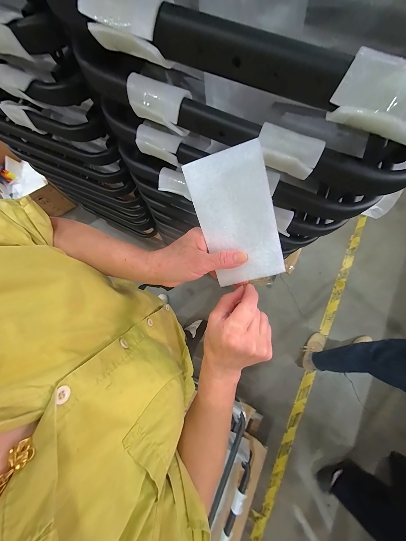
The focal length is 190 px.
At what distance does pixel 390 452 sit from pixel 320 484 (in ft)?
1.436

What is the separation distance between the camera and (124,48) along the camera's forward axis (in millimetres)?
218

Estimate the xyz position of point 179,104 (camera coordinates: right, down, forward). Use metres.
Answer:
(-0.031, -0.223, 0.259)

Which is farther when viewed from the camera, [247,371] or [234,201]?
[247,371]

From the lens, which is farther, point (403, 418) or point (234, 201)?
point (403, 418)

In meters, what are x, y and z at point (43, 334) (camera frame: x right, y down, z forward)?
(-0.135, 0.054, 0.163)

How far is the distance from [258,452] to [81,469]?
1.205m

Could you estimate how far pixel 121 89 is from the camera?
277mm

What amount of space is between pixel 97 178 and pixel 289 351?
4.363 ft

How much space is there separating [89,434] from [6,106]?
716mm

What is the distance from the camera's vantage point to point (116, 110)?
13.76 inches

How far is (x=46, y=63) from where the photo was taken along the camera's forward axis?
0.351 metres

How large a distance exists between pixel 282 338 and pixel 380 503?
0.787 m

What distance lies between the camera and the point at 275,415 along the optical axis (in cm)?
117.5

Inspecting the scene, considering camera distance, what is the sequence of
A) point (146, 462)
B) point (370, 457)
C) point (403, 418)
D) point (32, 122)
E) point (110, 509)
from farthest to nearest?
point (403, 418) > point (370, 457) > point (32, 122) > point (146, 462) > point (110, 509)

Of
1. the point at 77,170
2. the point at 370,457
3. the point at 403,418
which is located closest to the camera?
the point at 77,170

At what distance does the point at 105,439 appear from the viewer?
0.158 meters

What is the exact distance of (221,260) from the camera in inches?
8.48

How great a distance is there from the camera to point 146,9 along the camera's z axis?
173 mm

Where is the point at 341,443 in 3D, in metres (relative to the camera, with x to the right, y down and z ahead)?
(0.817, 1.022, 1.140)

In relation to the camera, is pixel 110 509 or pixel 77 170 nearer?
pixel 110 509

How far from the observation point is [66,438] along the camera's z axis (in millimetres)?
139
